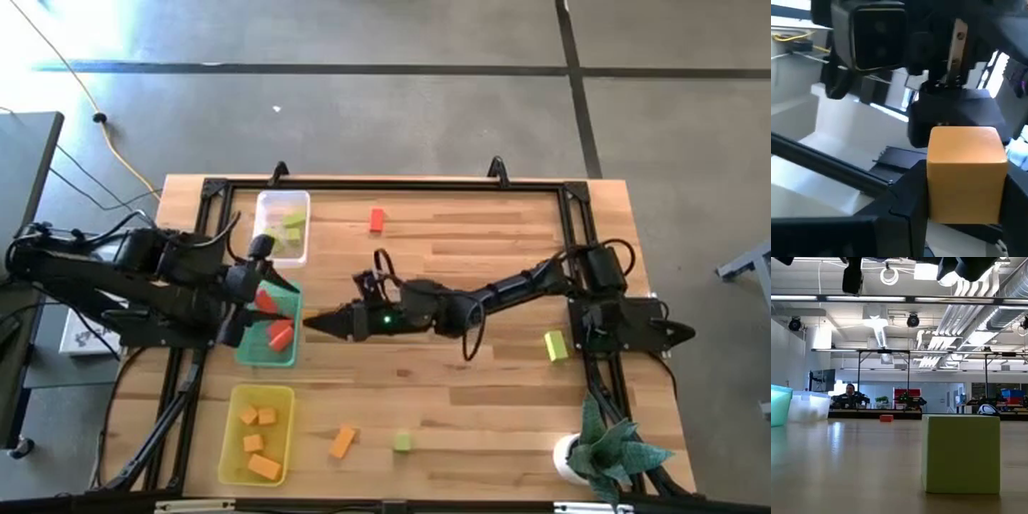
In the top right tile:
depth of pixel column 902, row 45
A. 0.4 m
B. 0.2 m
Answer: B
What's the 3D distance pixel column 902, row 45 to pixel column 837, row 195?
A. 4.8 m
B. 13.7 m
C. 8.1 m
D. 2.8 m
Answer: D
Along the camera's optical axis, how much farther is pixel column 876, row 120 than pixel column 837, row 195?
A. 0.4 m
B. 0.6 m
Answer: B
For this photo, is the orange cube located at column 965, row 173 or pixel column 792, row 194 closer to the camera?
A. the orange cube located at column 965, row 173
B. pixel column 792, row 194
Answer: A
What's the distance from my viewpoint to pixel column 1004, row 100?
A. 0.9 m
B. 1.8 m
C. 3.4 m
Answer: A
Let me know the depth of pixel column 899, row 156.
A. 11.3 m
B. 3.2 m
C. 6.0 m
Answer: B
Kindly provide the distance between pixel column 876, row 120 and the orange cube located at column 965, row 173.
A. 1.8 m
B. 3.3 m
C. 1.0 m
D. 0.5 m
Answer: B
